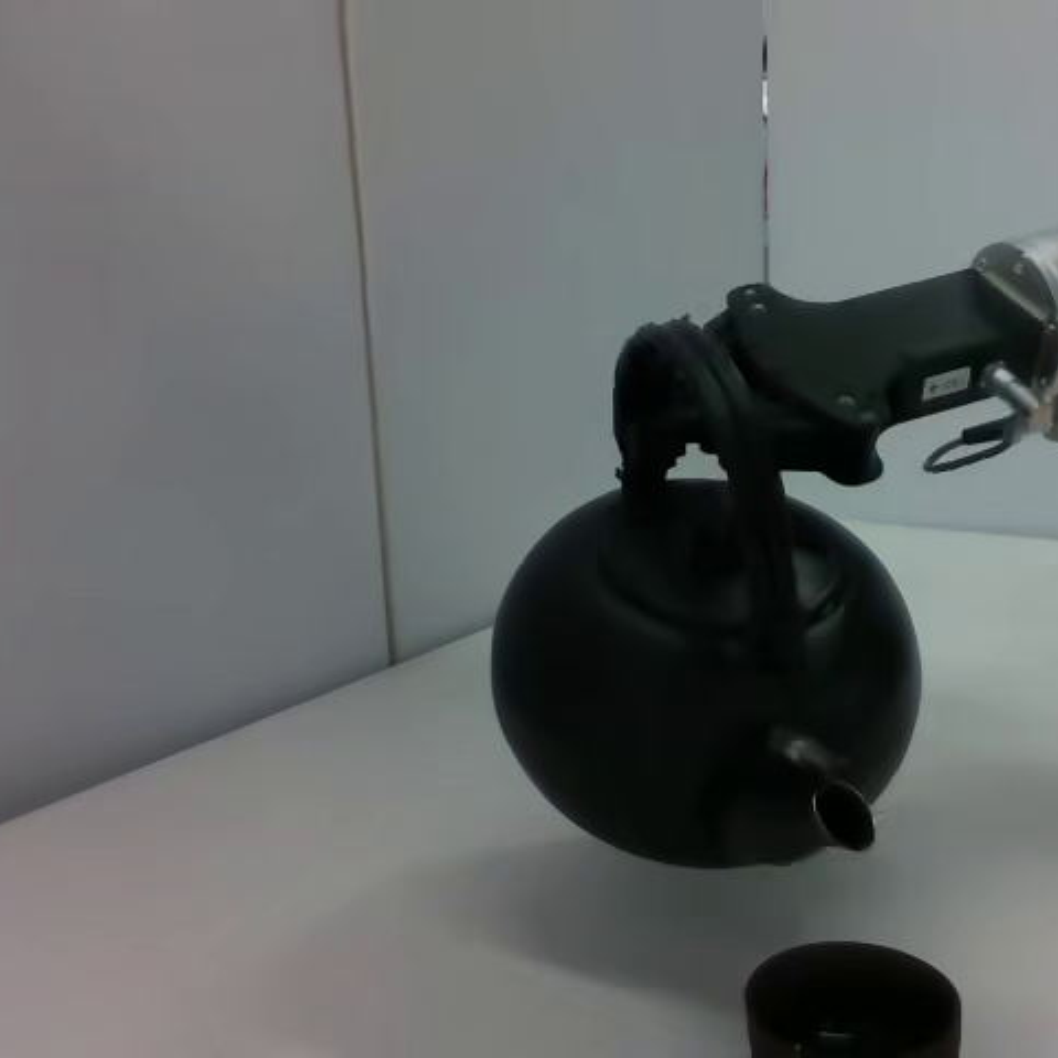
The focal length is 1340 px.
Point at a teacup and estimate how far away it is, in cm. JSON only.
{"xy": [851, 1008], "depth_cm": 34.5}
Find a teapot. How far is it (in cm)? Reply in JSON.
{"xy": [682, 686], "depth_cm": 35.5}
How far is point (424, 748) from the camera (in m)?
0.583
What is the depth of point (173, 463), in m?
0.575
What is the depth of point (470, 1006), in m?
0.384
